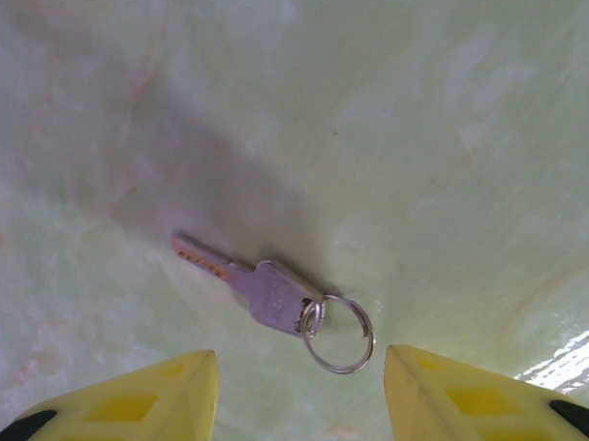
By my estimate, the point at x=140, y=172 is four inches from the camera.
The point at x=556, y=367 has a depth from the camera of three inches.
Comparing the point at x=44, y=196 and the point at x=442, y=102, the smaller distance from the camera belongs to the point at x=442, y=102.
Along the camera's viewing axis, the point at x=25, y=95 is five inches out.
distance from the point at x=442, y=102 to the point at x=25, y=95 is roughly five inches
